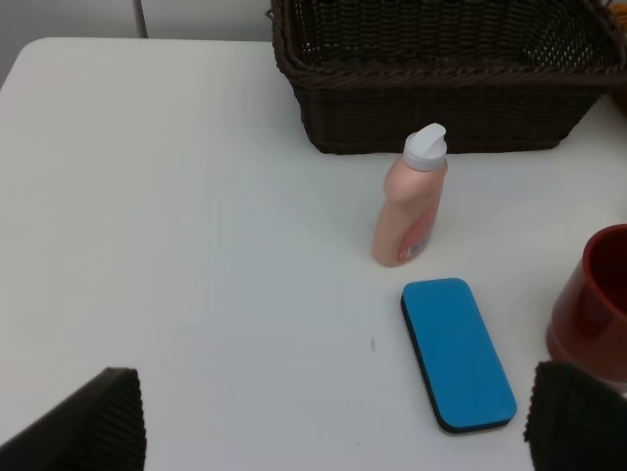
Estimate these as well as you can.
(1) Tearing strips off a print of this image starting at its top, which of the pink bottle at column 411, row 201 or the blue eraser is torn away first?
Solution: the pink bottle
(2) If the image were displayed upside down on a monitor, which of the pink bottle at column 411, row 201 or the blue eraser would a viewer see further up the screen?
Solution: the blue eraser
